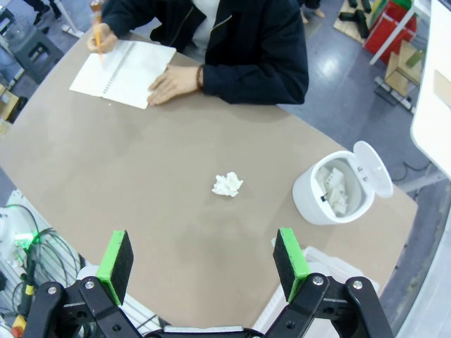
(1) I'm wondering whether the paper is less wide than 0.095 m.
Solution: Yes.
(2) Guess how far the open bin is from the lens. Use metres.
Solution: 0.53 m.
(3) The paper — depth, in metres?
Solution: 0.59 m.
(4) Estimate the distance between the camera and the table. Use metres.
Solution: 0.61 m.
